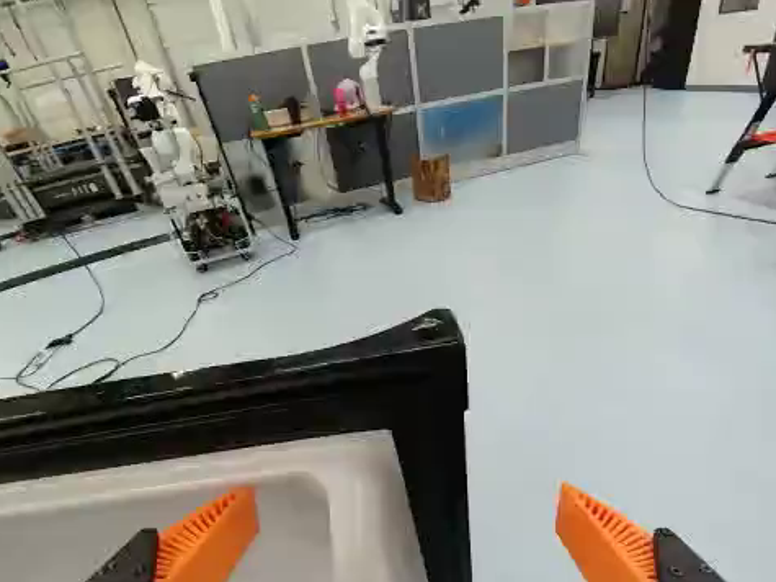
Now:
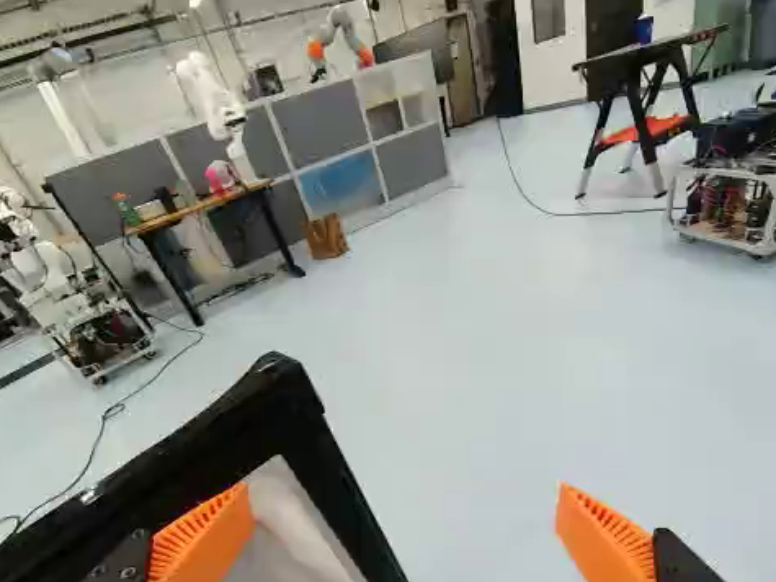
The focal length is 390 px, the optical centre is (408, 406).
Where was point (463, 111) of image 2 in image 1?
[618, 74]
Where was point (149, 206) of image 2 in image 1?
[277, 113]
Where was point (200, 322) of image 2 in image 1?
[295, 236]
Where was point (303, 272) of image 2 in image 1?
[400, 209]
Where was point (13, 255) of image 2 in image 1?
[154, 134]
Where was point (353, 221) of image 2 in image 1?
[464, 168]
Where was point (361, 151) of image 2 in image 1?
[492, 95]
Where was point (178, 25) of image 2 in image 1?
out of view
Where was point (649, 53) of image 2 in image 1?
out of view
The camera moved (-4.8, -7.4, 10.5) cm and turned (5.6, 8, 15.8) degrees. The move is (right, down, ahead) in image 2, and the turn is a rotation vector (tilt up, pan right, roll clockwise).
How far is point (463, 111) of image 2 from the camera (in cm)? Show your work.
Match in image 1: (618, 74)
Lens distortion: small
Corrected for the turn = (618, 74) rotated by (-5.6, -8, -15.8) degrees = (461, 116)
Parallax in y = 116 - 111 = 5 px, too small to triangulate
Depth by eye ≈ 798.5 cm
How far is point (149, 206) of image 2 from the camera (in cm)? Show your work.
Match in image 1: (277, 113)
Lens distortion: small
Corrected for the turn = (277, 113) rotated by (-5.6, -8, -15.8) degrees = (152, 203)
Parallax in x = 152 - 149 = 3 px, too small to triangulate
Depth by eye ≈ 282.2 cm
